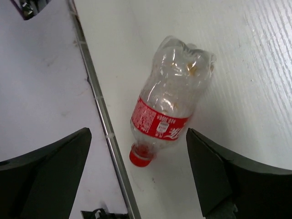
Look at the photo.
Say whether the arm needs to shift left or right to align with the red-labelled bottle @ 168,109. right
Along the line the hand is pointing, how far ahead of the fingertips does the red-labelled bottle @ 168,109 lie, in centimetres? 3.2
